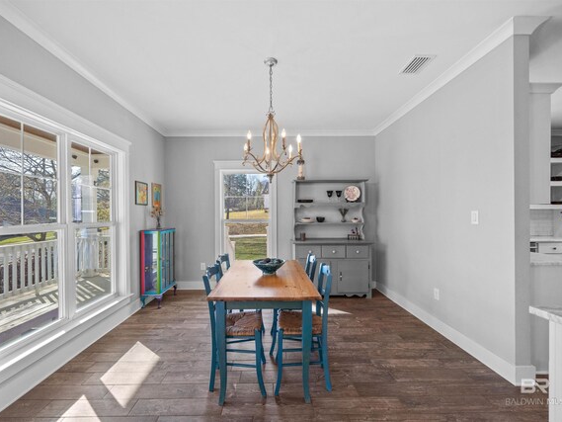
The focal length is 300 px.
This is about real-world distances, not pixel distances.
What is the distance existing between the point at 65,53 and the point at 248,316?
107 inches

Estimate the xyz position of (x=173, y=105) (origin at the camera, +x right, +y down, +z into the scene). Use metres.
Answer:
(-1.40, -1.37, 3.87)

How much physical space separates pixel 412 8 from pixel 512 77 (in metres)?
0.96

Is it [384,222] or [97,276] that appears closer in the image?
[97,276]

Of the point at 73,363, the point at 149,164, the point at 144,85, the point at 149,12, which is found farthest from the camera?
the point at 149,164

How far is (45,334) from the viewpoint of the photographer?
7.93 feet

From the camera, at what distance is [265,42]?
8.15ft

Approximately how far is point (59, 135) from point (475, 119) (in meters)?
3.73

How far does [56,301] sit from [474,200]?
152 inches

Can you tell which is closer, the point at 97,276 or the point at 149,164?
the point at 97,276

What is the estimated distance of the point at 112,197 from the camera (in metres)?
3.66

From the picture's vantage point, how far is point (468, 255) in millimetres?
2860

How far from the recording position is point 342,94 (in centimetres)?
362

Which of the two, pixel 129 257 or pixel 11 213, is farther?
pixel 129 257

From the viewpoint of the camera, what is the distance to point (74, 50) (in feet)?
8.30

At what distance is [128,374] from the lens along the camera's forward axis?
8.00ft

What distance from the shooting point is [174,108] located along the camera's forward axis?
3979 mm

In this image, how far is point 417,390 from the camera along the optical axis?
7.46 ft

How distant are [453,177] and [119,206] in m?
3.80

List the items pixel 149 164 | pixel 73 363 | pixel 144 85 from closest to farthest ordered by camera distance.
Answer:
1. pixel 73 363
2. pixel 144 85
3. pixel 149 164

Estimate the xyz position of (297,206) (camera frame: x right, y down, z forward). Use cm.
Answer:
(27, -8, 497)

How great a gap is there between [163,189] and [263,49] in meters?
3.21

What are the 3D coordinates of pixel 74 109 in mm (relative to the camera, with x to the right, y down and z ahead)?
(-1906, -938, 2731)
